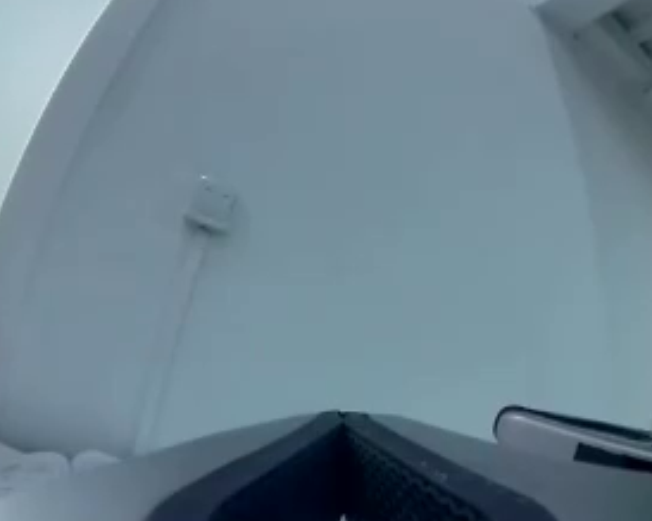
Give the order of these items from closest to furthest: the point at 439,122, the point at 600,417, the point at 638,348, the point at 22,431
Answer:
the point at 22,431, the point at 439,122, the point at 600,417, the point at 638,348

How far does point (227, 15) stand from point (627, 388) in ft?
5.768

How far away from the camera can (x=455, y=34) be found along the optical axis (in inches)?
34.69

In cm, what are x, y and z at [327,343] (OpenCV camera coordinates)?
(0.2, 16.6, 70.5)

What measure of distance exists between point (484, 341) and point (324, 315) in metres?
0.426

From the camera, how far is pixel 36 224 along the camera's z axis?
20.56 inches

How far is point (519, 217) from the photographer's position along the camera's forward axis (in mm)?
911

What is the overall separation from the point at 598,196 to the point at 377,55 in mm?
928

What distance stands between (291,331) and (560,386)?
0.846 meters

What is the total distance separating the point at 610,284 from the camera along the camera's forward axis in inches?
42.17

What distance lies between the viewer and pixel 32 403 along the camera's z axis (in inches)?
20.24

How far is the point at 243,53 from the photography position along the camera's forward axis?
67.7 cm

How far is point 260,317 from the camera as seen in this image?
2.183ft

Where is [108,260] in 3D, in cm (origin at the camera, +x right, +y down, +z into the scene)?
(-38.3, 0.3, 57.9)

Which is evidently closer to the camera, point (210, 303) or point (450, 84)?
point (210, 303)

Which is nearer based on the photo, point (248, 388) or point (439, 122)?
point (248, 388)

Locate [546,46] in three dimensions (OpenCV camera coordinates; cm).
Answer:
(78.9, -76.2, 104.1)

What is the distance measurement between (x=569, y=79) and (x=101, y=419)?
5.527 ft

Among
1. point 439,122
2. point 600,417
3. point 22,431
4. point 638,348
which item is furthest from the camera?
point 638,348

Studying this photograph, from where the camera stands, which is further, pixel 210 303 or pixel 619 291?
pixel 619 291

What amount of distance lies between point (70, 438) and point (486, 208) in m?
1.035

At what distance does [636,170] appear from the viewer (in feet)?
4.005

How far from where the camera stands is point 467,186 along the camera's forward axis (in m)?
0.850
